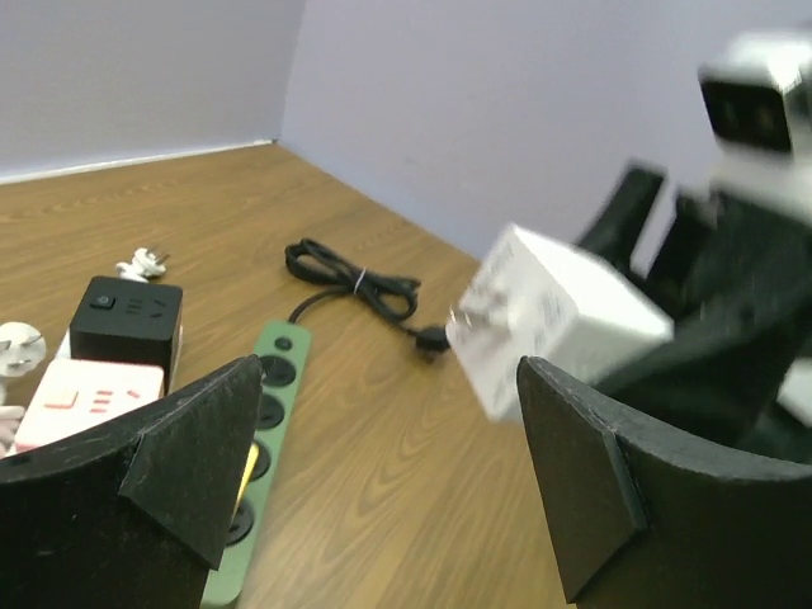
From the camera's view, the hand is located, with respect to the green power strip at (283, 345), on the right.
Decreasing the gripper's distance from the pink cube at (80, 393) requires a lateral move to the left.
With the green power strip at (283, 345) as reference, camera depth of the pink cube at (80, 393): closer.
